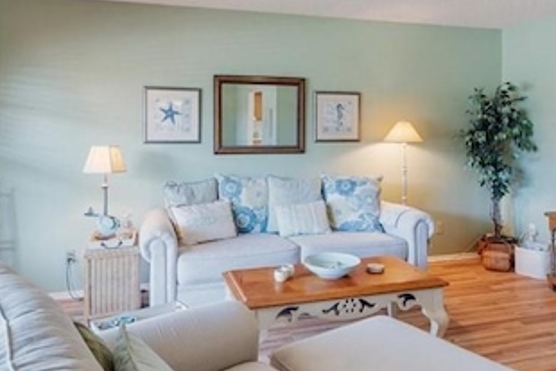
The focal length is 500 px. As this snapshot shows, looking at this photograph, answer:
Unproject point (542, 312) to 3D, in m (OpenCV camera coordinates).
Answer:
(1.88, 0.89, 3.55)

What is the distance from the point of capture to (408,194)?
15.9 feet

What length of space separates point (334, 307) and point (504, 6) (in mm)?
3090

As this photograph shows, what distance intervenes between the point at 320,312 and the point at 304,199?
1.56m

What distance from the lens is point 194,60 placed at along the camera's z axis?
4155 millimetres

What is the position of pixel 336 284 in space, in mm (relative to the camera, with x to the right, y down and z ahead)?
(315, 513, 2691)

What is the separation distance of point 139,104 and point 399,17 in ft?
8.06

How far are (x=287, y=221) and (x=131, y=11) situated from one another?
212 centimetres

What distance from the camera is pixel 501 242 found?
464 cm

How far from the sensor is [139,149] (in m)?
4.12

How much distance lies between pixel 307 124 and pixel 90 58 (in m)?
1.91

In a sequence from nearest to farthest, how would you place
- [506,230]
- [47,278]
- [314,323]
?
[314,323] → [47,278] → [506,230]

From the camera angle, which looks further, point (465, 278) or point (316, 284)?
point (465, 278)

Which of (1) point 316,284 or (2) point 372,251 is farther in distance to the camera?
(2) point 372,251

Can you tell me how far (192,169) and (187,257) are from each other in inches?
42.6

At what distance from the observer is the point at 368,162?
4708 mm

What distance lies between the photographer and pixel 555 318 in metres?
3.45

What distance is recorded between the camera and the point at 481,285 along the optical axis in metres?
4.16

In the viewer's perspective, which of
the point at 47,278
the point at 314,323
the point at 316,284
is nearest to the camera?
the point at 316,284

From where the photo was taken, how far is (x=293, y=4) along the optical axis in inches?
158

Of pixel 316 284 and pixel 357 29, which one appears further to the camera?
pixel 357 29

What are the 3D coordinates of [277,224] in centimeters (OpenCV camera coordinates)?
(0, 30, 397)

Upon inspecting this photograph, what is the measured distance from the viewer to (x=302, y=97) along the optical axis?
174 inches
